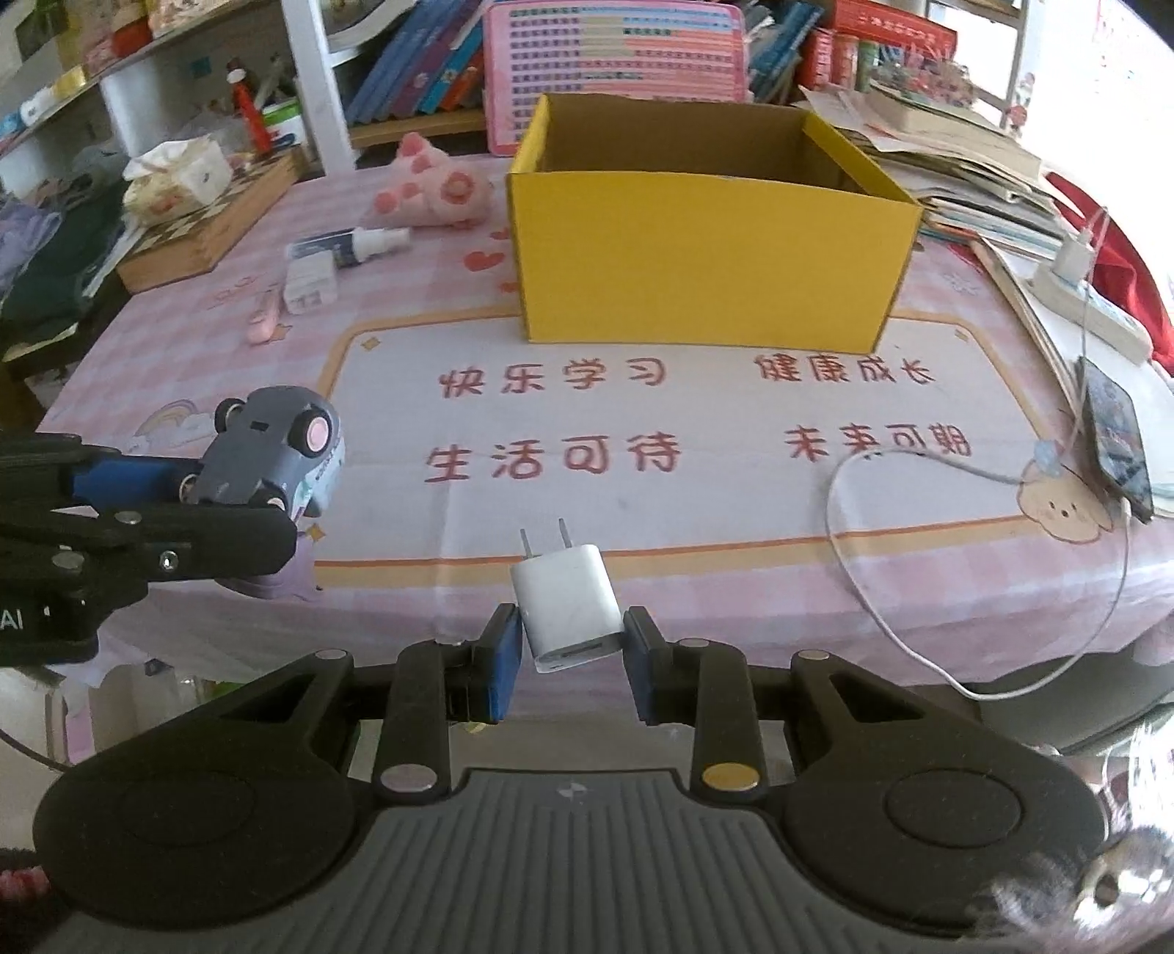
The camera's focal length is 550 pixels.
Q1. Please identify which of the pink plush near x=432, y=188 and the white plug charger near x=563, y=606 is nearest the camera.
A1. the white plug charger

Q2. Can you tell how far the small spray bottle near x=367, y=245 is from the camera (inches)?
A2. 16.2 in

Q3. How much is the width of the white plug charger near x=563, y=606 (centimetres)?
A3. 2.5 cm

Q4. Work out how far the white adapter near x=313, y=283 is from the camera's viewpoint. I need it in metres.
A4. 0.377 m

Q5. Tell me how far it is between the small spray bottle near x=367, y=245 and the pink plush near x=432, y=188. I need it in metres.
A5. 0.074 m

